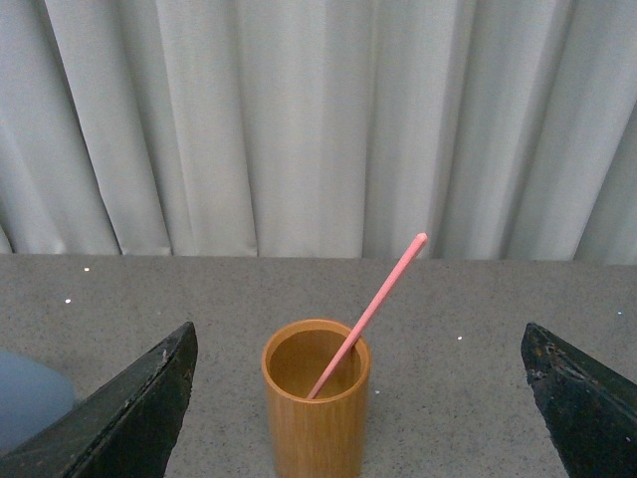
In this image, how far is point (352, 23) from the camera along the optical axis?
47.0 centimetres

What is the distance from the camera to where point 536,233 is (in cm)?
66.7

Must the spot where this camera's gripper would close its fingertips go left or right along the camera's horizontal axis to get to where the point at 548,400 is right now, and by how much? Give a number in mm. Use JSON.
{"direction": "right", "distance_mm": 44}

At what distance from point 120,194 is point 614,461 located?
62.1 centimetres

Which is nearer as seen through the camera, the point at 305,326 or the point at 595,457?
the point at 595,457

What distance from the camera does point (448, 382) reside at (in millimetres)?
429

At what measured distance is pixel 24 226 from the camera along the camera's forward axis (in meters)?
0.646

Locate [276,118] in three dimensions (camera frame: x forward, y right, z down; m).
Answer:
(0.548, -0.059, -0.174)

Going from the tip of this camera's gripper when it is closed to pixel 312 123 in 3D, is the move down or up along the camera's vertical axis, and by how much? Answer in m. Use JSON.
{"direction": "up", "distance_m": 0.184}

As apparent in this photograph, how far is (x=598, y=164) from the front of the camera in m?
0.566

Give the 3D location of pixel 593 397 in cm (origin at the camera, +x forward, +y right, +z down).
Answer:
(7.6, 5.4, 3.0)

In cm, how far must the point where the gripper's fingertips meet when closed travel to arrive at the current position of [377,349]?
39.0

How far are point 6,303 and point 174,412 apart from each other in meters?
0.610

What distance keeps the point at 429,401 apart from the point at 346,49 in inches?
16.42

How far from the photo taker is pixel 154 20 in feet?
1.582

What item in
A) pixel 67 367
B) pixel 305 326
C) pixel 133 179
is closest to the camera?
pixel 305 326

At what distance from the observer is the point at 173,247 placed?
65.7cm

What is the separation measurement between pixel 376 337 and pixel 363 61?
0.345 meters

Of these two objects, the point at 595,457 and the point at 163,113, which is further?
the point at 163,113

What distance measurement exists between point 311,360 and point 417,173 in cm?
35.1

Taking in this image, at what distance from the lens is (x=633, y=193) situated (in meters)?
0.601

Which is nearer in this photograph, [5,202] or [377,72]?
[377,72]

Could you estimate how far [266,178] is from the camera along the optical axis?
0.599 m

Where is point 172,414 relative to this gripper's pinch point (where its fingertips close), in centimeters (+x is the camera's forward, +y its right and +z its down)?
(-1.5, -4.0, 1.5)

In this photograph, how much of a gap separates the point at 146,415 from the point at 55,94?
0.586m

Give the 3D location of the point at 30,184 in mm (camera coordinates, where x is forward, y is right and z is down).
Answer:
(588, -432, -89)

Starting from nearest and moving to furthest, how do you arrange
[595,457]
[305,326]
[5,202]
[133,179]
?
[595,457]
[305,326]
[133,179]
[5,202]
